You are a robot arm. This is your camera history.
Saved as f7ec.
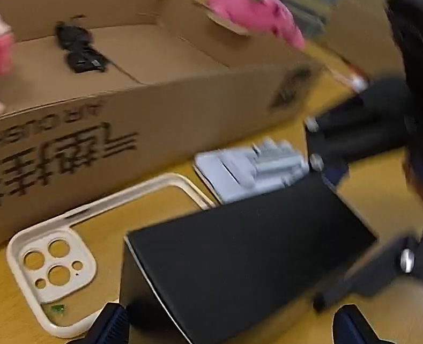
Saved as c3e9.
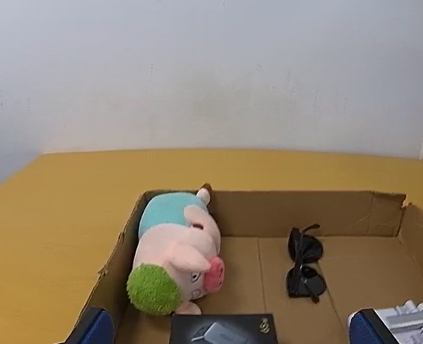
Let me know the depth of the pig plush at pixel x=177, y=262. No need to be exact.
13 inches.
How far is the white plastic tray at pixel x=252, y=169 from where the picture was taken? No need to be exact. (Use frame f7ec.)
Estimated at 11 inches.
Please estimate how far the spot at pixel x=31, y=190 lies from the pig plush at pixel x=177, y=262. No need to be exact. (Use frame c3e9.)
The distance is about 24 inches.
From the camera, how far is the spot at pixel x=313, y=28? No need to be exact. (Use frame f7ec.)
Around 38 inches.
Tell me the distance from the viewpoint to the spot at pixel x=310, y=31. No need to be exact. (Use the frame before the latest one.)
The spot at pixel x=310, y=31 sits about 39 inches away.
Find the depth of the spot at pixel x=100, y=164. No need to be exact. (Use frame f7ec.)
I'd estimate 8 inches.
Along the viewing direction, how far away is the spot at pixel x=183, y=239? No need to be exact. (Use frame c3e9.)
It's about 14 inches away.
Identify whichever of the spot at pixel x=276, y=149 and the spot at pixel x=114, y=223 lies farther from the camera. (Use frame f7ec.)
The spot at pixel x=276, y=149 is farther.
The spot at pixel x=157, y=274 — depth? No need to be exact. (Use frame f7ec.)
I'd estimate 4 inches.
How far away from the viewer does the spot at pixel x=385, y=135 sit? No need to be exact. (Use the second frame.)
I'd estimate 42 inches.
